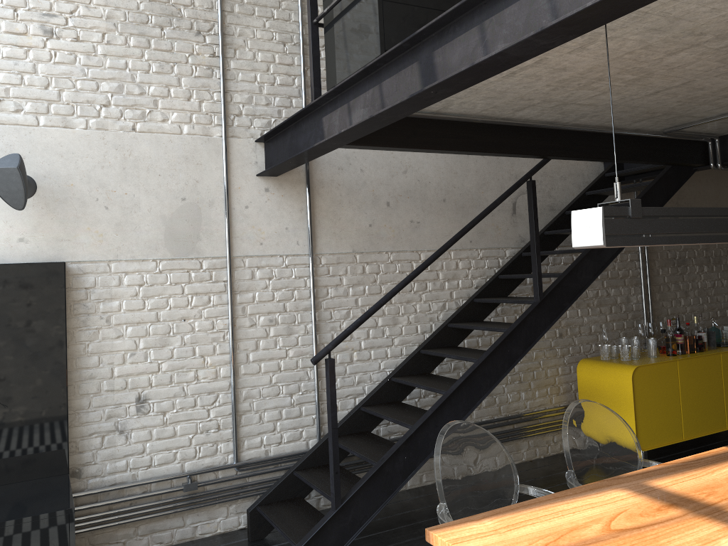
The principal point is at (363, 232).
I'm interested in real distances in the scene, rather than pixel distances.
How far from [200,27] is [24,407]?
8.25 ft

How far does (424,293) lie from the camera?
4.74 metres

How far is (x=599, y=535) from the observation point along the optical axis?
195 cm

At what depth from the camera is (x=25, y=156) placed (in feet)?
11.7

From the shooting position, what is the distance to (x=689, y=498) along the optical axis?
7.27 ft

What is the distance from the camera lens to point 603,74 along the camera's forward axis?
302 centimetres

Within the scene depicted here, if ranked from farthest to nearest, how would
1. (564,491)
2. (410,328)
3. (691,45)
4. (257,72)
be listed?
1. (410,328)
2. (257,72)
3. (691,45)
4. (564,491)

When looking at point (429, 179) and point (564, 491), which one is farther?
point (429, 179)

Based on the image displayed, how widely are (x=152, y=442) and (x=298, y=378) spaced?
0.98m

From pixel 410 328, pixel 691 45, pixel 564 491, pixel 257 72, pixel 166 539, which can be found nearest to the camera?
pixel 564 491

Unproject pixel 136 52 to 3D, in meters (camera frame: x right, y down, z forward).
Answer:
(-1.41, -1.11, 3.91)

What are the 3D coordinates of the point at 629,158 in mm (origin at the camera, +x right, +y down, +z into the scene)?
(1845, -509, 4372)

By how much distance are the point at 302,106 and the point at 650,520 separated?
10.7 feet

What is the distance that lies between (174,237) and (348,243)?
3.94 feet

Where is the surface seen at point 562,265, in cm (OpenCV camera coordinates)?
(171, 29, 540)

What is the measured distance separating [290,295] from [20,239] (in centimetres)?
165

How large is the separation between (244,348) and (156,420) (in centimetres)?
67

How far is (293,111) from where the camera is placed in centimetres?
436

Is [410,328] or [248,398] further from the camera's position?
[410,328]

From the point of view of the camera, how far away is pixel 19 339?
342cm

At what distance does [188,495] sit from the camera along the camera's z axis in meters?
3.81

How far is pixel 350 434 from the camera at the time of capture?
13.5ft

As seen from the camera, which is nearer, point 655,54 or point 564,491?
point 564,491
